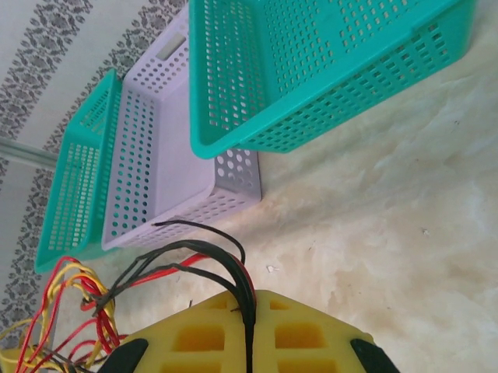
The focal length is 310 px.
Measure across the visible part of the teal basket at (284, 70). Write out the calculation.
Physical size ~ 22.2 cm
Edge pixels: (191, 78), (422, 78)
Size in pixels = 422 - 191 = 231 px
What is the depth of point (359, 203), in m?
0.274
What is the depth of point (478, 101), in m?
0.229
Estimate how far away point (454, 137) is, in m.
0.233
